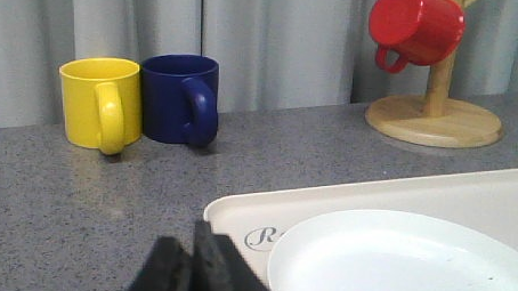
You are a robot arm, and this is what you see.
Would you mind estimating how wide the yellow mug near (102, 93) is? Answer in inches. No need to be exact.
Around 3 inches, I'd say.
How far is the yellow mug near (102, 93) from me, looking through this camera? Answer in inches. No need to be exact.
Around 23 inches.
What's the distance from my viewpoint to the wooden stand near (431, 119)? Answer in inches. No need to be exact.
The camera is 26 inches from the wooden stand near (431, 119).
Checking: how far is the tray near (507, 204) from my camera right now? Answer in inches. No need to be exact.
That's 19 inches.
